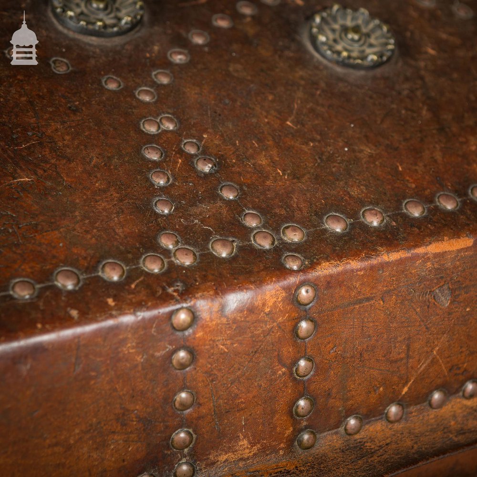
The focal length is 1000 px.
Quick question, how long is the round metal medallion at (351, 37)? Answer in cm. Round it. Return JSON. -> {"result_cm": 4}
Along the viewing direction, how far away is the round metal medallion at (351, 37)? Answer in cm. Round it. Return JSON. -> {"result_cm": 50}
